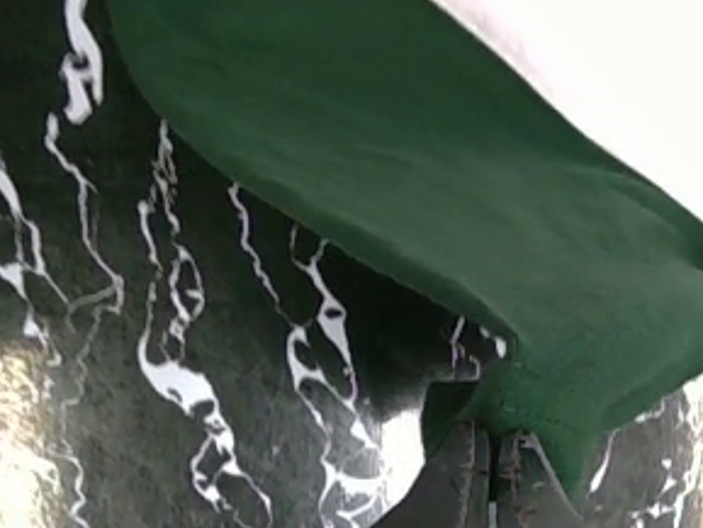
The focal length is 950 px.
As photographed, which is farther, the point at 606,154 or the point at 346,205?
the point at 606,154

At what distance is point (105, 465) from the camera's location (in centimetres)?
36.7

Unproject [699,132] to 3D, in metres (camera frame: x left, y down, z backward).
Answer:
(-0.151, -0.058, -0.401)

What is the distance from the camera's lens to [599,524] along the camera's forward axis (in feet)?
1.285

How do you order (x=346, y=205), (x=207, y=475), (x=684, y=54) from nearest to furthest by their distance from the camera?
(x=346, y=205) → (x=207, y=475) → (x=684, y=54)

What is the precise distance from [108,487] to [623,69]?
267 millimetres

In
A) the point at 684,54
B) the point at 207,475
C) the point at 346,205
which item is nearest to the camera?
the point at 346,205

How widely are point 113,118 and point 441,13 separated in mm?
132

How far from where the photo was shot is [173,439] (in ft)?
1.217

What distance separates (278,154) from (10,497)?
0.158 meters

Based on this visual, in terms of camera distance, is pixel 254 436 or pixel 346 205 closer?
pixel 346 205

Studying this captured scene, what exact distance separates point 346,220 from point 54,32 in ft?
0.443

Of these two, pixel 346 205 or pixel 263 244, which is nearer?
pixel 346 205

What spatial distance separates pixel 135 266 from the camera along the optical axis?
1.223ft

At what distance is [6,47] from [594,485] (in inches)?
11.21

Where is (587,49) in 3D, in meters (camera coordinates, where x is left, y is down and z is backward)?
(-0.099, -0.090, -0.396)

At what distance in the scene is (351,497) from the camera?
378 millimetres

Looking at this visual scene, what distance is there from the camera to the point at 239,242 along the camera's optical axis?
37.8 centimetres

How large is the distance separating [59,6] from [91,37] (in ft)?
0.050

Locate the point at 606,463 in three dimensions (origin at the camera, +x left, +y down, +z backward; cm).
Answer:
(-10.9, 8.6, -39.3)

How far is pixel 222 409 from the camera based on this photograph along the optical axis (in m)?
0.374

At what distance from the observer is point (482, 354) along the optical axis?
38.7 centimetres

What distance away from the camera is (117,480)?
36.8cm
